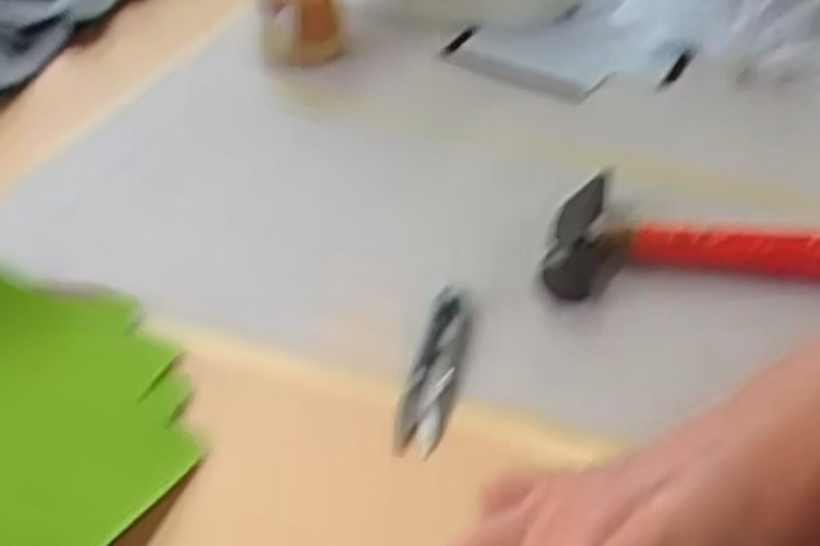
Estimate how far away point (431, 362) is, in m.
0.48
